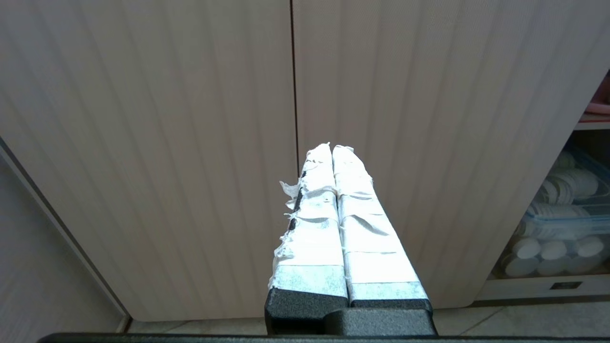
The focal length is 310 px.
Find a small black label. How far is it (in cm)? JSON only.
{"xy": [573, 285], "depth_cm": 77.6}
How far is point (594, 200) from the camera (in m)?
0.783
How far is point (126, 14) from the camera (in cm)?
34.3
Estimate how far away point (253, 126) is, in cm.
43.6
